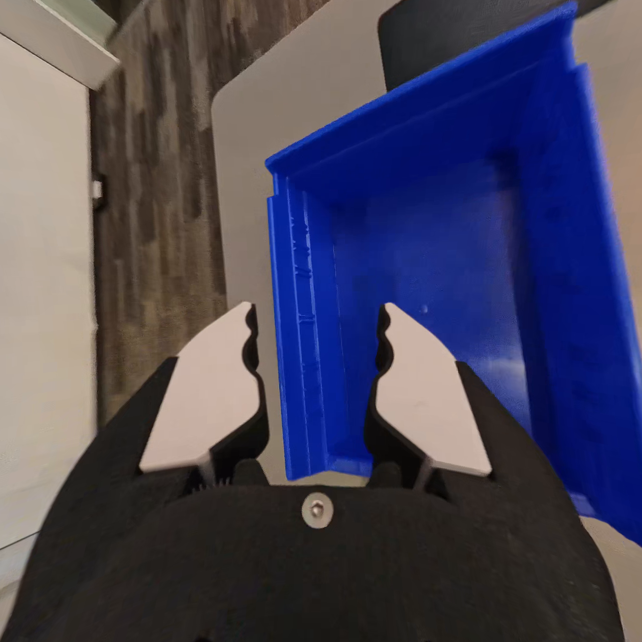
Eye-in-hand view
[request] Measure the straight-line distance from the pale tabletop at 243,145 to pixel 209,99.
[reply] 1645 millimetres
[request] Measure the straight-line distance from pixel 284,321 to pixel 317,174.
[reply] 145 millimetres
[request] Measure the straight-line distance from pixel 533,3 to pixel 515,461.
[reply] 375 millimetres
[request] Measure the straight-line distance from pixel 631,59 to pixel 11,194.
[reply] 2884 millimetres
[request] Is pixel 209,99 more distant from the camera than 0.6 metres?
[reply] yes
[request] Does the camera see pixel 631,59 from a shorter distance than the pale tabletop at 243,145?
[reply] yes
